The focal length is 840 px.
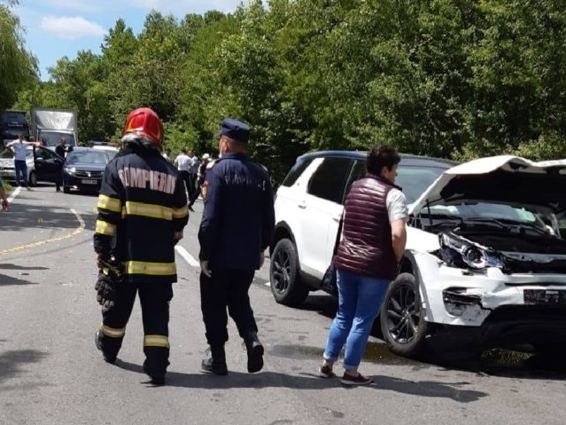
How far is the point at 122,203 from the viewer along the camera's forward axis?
5.84 m

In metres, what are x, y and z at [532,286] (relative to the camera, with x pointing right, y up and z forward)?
(1.97, -0.58, 6.67)

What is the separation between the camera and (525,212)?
8.06 metres

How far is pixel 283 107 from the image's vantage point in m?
34.1

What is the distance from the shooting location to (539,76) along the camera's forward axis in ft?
48.2

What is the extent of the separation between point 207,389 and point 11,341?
81.1 inches

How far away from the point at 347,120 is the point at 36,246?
38.6 ft

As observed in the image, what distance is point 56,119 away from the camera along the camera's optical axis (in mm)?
46888

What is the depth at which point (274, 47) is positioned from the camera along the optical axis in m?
35.4

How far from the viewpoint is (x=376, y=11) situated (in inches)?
853

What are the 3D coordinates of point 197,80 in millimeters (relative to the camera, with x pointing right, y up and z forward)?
(-5634, 8653, 55170)

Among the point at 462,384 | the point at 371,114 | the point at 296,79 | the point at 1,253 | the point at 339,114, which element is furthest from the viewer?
the point at 296,79

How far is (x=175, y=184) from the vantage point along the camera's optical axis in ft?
19.7

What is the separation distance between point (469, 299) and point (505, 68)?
1022 centimetres

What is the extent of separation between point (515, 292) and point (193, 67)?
57.7 metres

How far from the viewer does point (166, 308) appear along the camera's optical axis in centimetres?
607

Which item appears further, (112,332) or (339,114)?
(339,114)

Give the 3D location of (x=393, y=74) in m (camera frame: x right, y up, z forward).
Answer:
(2.69, 3.34, 20.52)

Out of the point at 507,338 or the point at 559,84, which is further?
the point at 559,84

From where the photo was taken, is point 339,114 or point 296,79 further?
point 296,79

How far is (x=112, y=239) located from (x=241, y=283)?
3.39 feet

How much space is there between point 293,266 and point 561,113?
305 inches

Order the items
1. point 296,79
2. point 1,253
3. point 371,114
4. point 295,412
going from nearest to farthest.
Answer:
point 295,412
point 1,253
point 371,114
point 296,79
